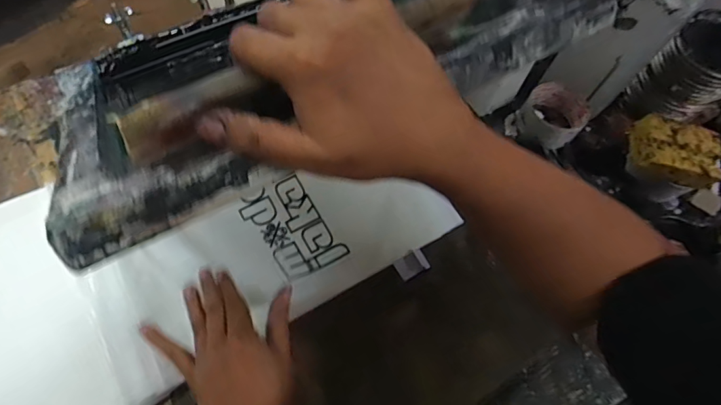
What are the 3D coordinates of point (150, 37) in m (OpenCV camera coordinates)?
(-0.301, -0.236, 0.634)

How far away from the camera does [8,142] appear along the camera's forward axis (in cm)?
60.4

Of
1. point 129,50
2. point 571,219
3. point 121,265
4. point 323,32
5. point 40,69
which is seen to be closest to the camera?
point 323,32

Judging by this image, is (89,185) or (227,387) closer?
(89,185)

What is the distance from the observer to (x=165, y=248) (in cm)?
50.3

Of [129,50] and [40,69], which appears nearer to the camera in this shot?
[129,50]

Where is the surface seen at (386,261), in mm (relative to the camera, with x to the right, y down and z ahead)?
(32, 74, 596)

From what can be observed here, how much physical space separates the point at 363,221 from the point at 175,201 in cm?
36.7

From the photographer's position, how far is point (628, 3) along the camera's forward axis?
0.554 m

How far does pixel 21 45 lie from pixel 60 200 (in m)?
1.846

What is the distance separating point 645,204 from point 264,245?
0.518m

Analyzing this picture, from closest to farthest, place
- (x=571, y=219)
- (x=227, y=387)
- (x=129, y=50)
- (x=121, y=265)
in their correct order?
(x=571, y=219) → (x=227, y=387) → (x=121, y=265) → (x=129, y=50)

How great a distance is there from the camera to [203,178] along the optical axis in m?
0.253

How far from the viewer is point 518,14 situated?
13.34 inches

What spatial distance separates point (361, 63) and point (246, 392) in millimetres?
303

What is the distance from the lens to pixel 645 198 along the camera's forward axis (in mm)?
662

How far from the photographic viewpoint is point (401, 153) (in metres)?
0.258

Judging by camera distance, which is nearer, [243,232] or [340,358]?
[243,232]

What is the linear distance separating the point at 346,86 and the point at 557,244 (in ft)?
0.671

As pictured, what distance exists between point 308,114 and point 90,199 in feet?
0.421

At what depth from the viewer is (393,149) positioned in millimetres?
256

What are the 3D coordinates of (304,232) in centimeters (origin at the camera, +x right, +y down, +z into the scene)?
(-7.3, 3.9, 59.2)

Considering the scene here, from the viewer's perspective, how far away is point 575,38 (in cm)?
35.1
